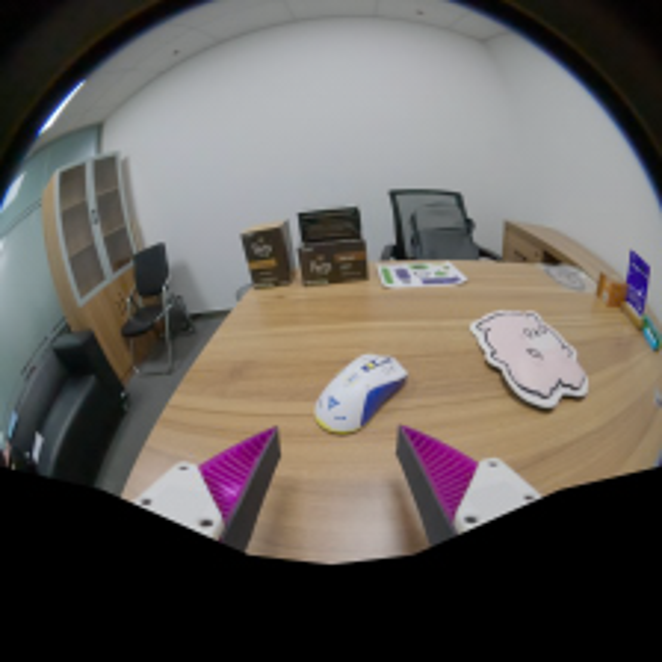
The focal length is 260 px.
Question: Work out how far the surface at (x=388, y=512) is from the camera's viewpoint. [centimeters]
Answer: 17.9 centimeters.

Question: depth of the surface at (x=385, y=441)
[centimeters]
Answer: 24.6 centimeters.

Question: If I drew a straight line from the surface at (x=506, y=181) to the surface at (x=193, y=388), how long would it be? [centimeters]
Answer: 214.0 centimeters.

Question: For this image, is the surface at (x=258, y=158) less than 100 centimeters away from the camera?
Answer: No.

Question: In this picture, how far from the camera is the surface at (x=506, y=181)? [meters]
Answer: 1.312 meters.

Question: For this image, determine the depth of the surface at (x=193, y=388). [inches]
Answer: 13.6 inches.

